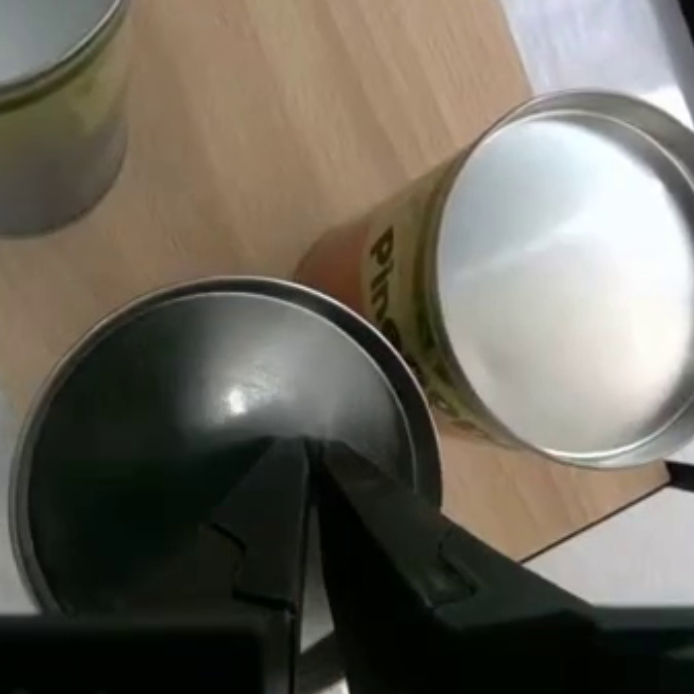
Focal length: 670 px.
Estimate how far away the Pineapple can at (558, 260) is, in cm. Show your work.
True size ≈ 6.8 cm
Opposite edges: (472, 145), (691, 437)
Apparent size = √((691 - 472)² + (437 - 145)²) = 365 px
Distance from the camera = focal length · true size / apparent size = 670 · 6.8 / 365 = 12.5 cm
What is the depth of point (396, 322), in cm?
12.9
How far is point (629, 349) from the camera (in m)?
0.124
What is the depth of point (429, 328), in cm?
11.9
